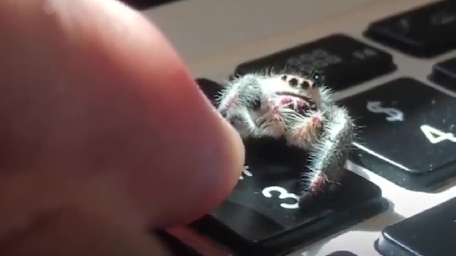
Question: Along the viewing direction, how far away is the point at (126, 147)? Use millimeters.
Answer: Looks like 96 mm.

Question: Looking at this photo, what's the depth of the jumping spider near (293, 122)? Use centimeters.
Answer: About 13.0 cm from the camera.

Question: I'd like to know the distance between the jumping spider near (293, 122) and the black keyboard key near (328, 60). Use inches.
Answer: About 0.5 in apart.

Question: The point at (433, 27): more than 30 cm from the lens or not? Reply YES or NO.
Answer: NO

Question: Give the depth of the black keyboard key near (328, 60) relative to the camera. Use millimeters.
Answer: Around 140 mm.

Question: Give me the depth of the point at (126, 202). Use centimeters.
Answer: The depth is 9.8 cm.

